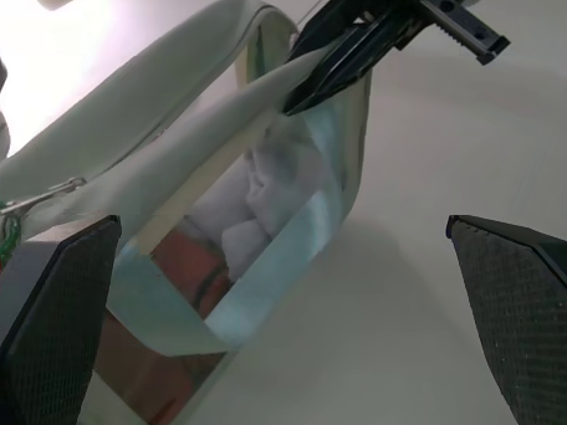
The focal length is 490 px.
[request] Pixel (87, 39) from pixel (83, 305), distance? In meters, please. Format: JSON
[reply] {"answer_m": 0.489}
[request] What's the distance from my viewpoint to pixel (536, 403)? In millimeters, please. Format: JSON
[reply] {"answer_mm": 77}
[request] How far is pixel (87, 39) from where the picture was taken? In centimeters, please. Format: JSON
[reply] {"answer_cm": 49.3}
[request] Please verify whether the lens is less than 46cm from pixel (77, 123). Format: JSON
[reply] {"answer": true}
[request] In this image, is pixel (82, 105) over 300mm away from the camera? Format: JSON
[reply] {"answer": false}
